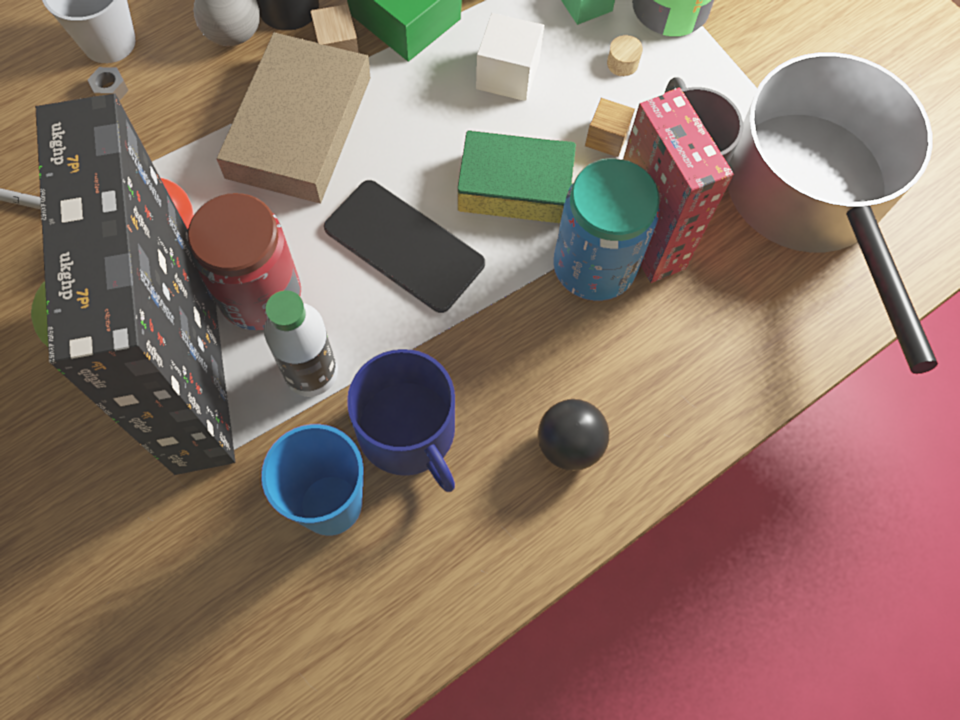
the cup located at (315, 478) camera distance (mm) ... 831
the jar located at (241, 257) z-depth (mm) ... 780
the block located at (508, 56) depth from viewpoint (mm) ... 947
